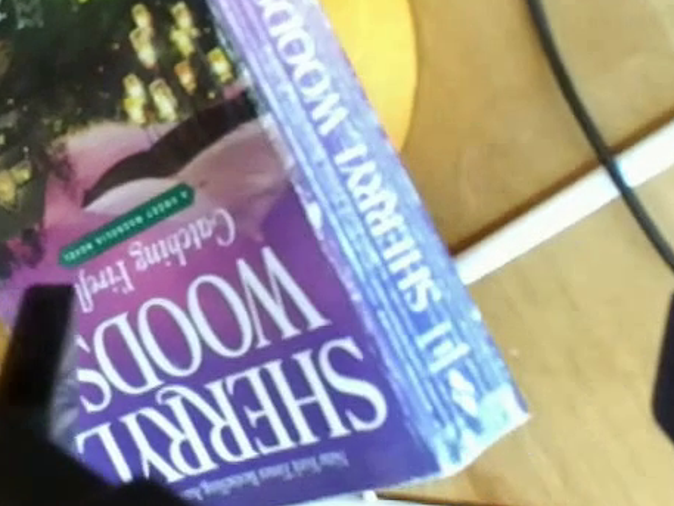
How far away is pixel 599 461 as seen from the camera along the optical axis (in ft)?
0.95

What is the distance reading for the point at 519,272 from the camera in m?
0.29

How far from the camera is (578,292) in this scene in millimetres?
279

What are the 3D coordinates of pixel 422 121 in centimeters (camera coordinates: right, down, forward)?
(2.1, -3.4, 28.7)

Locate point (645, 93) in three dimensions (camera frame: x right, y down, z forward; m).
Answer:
(0.067, -0.036, 0.255)

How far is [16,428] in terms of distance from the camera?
0.371ft

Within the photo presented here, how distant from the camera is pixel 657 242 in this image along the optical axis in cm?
26.2

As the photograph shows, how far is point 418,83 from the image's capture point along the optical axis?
0.930 feet

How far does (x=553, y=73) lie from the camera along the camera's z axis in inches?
10.37

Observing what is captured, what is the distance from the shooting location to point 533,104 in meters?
0.27

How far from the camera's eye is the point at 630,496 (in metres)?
0.29
